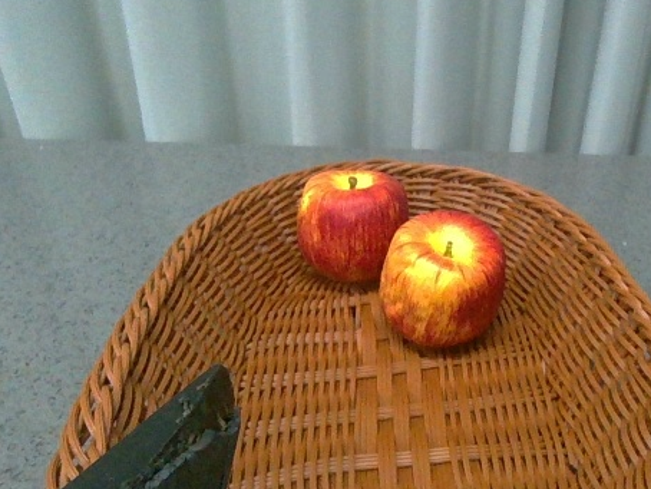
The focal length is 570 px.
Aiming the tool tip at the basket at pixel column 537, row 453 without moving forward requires 4.7 cm to the right and 14.1 cm down.
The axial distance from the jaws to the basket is 9.8 cm.
